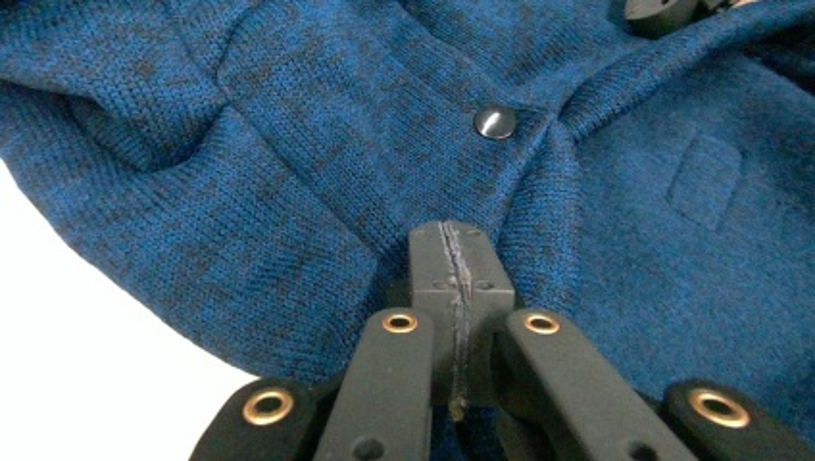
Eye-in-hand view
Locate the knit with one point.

x=289, y=145

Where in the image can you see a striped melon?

I can't see the striped melon here.

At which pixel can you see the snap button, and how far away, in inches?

x=494, y=121, 5 inches

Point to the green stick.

The camera can't see the green stick from here.

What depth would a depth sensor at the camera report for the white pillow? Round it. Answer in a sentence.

I can't see the white pillow here.

